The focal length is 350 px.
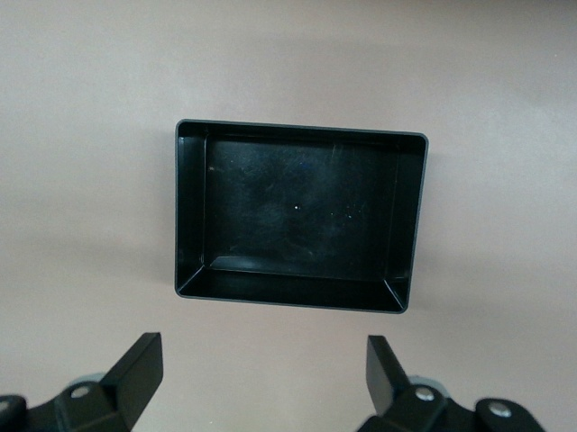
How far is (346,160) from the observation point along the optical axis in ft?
1.791

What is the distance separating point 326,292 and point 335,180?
0.575 feet

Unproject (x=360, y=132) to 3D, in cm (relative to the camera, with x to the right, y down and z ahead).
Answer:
(9.0, -11.0, 45.3)

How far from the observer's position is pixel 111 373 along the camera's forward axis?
11.7 cm

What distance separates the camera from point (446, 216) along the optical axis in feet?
1.817

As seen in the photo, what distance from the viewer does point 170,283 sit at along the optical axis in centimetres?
59.5

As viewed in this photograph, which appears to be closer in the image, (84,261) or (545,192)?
(545,192)

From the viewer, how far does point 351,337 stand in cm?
59.4

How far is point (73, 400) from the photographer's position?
10.2cm

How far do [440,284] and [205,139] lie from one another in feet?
1.467

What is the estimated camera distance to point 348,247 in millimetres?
568

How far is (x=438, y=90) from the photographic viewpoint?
0.524m

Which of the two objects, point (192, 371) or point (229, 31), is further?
point (192, 371)

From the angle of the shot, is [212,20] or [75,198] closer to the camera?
[212,20]

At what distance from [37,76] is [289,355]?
61.6 cm

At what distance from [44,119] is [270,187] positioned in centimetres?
38.3

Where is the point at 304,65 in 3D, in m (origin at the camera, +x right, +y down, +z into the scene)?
(0.020, -0.232, 0.528)

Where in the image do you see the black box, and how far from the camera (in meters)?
(299,217), 0.565 meters
